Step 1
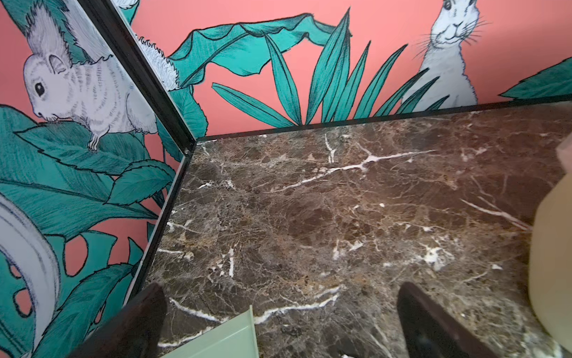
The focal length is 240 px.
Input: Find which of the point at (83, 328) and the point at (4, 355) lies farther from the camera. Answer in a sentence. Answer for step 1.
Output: In terms of distance to the camera, between the point at (83, 328) and the point at (4, 355) the larger belongs to the point at (83, 328).
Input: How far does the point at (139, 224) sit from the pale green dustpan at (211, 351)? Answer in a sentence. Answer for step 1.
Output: The direct distance between the pale green dustpan at (211, 351) and the point at (139, 224) works out to 10.0 inches.
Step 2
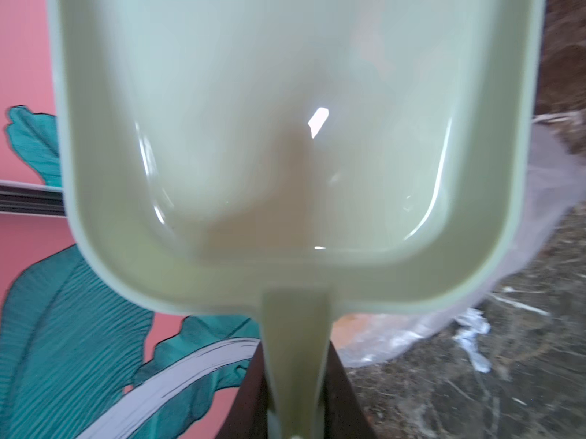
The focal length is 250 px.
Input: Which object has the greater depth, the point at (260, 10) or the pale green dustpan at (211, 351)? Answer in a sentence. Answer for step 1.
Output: Between the point at (260, 10) and the pale green dustpan at (211, 351), the one lying at greater depth is the point at (260, 10).
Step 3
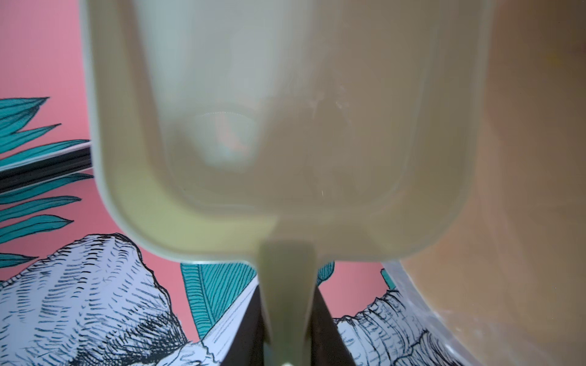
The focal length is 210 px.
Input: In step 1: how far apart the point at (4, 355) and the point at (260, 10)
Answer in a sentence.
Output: The 3D distance between the point at (4, 355) and the point at (260, 10) comes to 19.6 inches.
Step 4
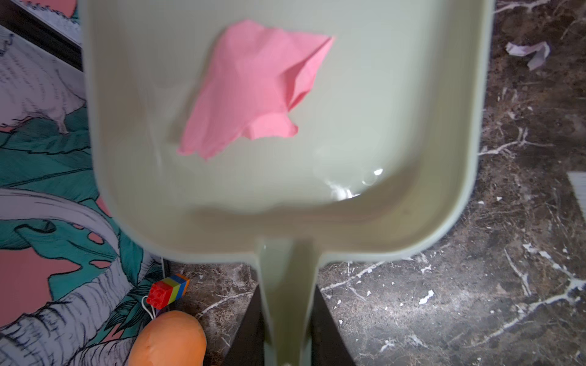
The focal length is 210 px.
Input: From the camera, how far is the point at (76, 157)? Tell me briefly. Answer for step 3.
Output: The camera depth at the point at (76, 157) is 17.1 inches.
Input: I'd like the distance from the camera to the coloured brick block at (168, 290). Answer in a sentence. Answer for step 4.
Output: The depth of the coloured brick block at (168, 290) is 14.9 inches.
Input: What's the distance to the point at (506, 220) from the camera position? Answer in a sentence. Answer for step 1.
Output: The point at (506, 220) lies at roughly 12.5 inches from the camera.
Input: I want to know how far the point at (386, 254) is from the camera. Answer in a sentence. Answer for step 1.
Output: The point at (386, 254) has a depth from the camera of 12.6 inches.
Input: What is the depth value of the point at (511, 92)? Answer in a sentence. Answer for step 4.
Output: Looking through the camera, the point at (511, 92) is about 14.8 inches away.
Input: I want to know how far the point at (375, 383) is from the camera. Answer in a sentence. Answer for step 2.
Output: Relative to the camera, the point at (375, 383) sits at a depth of 18.3 inches.
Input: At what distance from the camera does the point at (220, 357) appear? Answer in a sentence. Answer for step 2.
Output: The range from the camera to the point at (220, 357) is 18.8 inches.
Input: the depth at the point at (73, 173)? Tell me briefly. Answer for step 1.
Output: The point at (73, 173) is at a depth of 12.5 inches.
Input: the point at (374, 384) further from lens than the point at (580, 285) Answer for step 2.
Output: yes
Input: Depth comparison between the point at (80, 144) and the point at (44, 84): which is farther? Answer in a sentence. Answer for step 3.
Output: Looking at the point at (80, 144) and the point at (44, 84), the one further back is the point at (80, 144).
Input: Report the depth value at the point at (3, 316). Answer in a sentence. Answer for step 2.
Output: The point at (3, 316) lies at roughly 13.9 inches from the camera.
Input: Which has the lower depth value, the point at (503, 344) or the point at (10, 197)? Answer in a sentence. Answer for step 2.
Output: Measured from the camera, the closer of the point at (503, 344) and the point at (10, 197) is the point at (503, 344).
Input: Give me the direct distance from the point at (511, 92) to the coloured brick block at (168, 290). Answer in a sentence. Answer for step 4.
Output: distance from the point at (511, 92) to the coloured brick block at (168, 290) is roughly 28.2 inches
